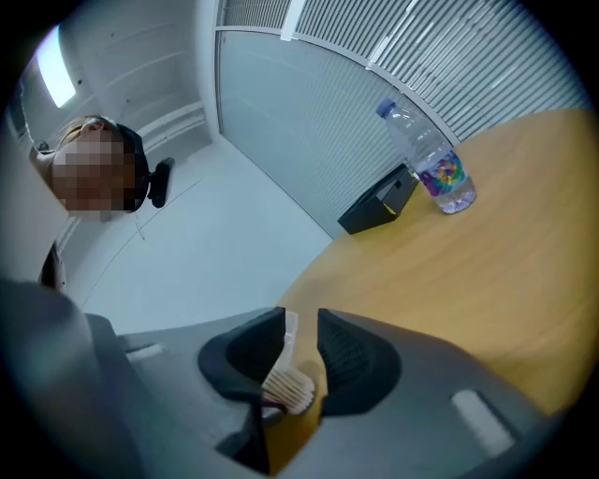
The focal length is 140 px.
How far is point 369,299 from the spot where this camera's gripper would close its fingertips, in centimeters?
14.4

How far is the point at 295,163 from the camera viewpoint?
38.10 inches

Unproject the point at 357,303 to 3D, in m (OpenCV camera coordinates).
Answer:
(0.090, 0.107, 0.204)

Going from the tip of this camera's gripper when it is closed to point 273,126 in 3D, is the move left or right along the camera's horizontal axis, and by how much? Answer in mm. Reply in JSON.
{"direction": "left", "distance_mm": 180}

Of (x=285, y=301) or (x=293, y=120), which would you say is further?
(x=293, y=120)

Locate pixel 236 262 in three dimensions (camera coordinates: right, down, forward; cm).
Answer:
(-57.6, 23.3, 119.4)

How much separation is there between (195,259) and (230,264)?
1.133 feet

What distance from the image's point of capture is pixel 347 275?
307 millimetres

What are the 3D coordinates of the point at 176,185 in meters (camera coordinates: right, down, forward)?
(-1.415, -0.582, 1.253)

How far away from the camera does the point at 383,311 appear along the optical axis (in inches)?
5.99

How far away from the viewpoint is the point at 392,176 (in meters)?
0.42

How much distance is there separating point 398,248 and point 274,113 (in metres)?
1.05

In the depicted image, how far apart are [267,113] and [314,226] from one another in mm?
1025

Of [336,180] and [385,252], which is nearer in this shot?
[385,252]

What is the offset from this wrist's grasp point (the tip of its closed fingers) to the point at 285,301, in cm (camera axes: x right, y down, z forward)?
(-5.0, 20.2, 41.4)

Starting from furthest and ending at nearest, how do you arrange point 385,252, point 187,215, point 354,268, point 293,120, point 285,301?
point 187,215 > point 293,120 > point 285,301 > point 354,268 > point 385,252

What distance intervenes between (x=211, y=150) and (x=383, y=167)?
1.99 m

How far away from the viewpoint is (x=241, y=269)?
1.19 m

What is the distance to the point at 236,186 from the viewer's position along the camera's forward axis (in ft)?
4.66

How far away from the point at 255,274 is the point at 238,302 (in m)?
0.29

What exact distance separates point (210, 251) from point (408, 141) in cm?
143.6

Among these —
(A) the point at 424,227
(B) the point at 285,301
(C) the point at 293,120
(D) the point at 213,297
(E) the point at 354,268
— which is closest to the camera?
(A) the point at 424,227

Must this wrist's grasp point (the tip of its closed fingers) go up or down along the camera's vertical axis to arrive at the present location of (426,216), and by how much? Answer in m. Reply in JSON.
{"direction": "up", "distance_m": 0.092}

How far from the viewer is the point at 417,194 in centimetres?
31.5

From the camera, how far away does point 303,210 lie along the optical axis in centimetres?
130.4

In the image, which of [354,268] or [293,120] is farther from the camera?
[293,120]

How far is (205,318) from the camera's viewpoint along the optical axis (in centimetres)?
98.5
